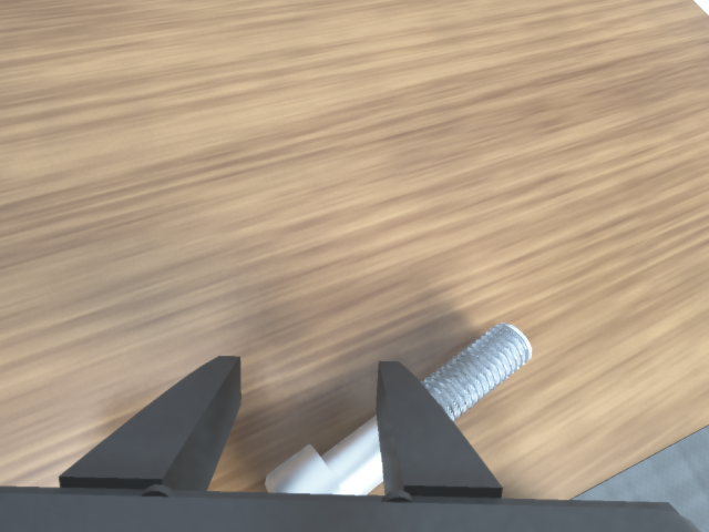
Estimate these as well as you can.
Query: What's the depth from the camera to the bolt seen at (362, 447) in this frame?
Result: ~0.119 metres
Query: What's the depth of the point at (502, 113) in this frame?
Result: ~0.211 metres
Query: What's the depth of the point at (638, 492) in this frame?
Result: ~0.146 metres
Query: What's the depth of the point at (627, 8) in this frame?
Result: ~0.270 metres
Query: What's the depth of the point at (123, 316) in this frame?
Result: ~0.141 metres
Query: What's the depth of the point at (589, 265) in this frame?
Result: ~0.183 metres
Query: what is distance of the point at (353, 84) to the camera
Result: ~0.202 metres
